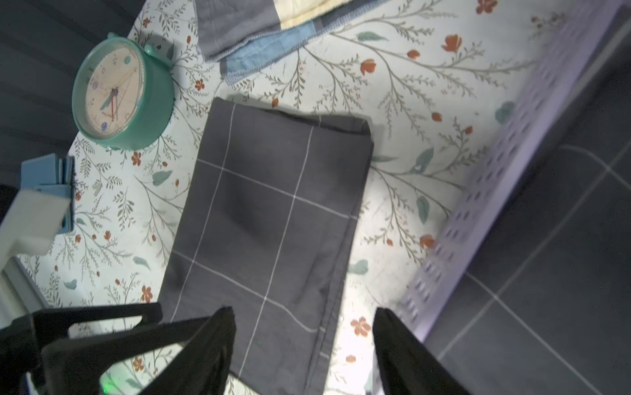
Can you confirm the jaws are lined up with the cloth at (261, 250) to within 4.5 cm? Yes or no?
no
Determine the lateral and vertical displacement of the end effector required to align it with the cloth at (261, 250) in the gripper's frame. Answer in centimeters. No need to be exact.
Go 5 cm to the left and 6 cm down.
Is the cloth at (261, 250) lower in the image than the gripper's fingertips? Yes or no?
No.
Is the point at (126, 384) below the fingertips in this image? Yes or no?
Yes.
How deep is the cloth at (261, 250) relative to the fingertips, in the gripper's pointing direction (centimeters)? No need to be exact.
Close to 12 cm.
